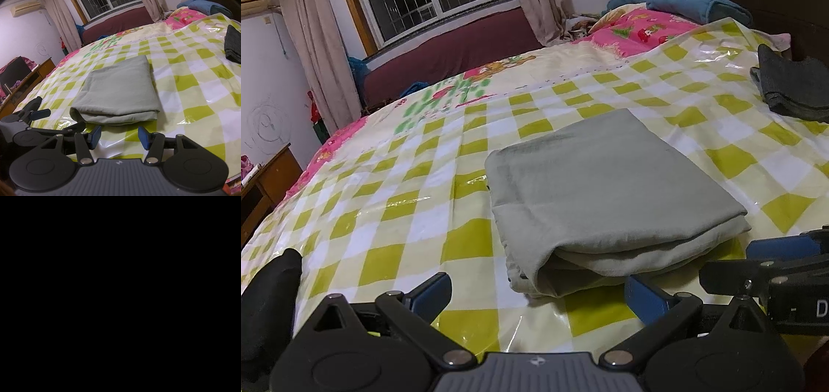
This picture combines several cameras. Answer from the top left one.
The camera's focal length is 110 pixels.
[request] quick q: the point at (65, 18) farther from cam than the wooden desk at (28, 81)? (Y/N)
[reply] Y
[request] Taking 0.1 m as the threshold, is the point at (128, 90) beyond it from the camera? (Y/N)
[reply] Y
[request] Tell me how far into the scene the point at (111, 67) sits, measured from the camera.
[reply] I'd say 34.6 cm.
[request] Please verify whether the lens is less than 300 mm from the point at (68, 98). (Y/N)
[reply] N
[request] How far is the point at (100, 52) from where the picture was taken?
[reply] Roughly 70.6 cm from the viewpoint.
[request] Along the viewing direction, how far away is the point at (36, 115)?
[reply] I'd estimate 18.6 cm.
